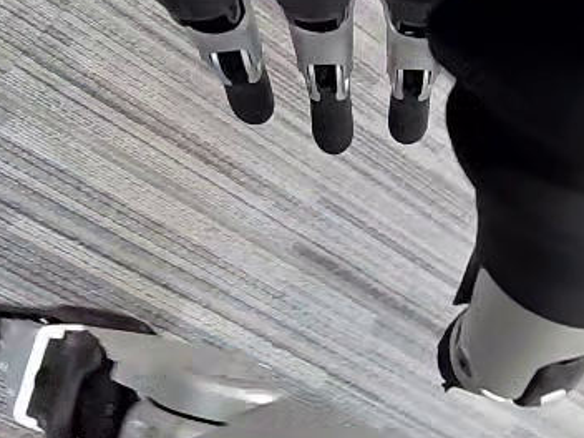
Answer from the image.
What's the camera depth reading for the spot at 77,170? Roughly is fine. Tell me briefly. Estimated at 571 mm.
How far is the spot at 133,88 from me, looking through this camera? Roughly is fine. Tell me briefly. About 588 mm.
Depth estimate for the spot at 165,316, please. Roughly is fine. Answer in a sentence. It's about 569 mm away.
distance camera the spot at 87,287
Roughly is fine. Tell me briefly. About 561 mm from the camera.
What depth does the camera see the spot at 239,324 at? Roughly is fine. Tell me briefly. Around 582 mm.
